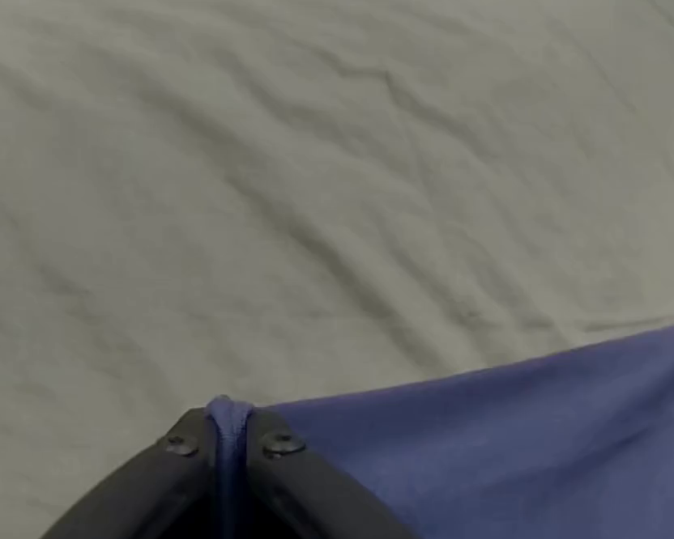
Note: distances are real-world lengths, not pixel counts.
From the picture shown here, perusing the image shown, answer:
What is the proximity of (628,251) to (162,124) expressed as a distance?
0.26 meters

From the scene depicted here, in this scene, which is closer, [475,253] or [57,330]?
[57,330]

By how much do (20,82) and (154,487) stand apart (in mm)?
268

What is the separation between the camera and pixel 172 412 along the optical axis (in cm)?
14.7

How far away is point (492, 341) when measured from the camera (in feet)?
0.60

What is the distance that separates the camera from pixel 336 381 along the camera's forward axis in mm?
164

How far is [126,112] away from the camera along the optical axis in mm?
217

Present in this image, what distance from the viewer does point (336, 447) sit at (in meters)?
0.14

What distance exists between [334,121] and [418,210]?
0.07 metres

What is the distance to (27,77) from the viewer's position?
223 mm

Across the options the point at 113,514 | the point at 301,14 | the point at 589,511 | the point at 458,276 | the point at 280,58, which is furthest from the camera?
the point at 301,14

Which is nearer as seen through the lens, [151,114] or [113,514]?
[113,514]

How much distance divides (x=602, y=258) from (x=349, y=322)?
0.466 ft

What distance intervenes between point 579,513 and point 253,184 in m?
0.19

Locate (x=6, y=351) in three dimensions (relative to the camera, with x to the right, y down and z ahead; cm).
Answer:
(-12.3, 3.6, 14.2)

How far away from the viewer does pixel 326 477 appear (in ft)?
0.27

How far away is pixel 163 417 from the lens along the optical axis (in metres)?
0.14

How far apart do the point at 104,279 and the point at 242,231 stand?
2.41 inches

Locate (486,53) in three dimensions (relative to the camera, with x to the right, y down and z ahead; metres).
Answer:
(0.116, -0.151, 0.304)

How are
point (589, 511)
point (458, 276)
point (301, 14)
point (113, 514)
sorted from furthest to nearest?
point (301, 14)
point (458, 276)
point (589, 511)
point (113, 514)

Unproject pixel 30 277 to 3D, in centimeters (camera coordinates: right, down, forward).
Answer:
(-12.4, 0.6, 16.0)

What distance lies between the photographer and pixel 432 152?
0.23m

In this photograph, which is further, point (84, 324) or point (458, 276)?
point (458, 276)
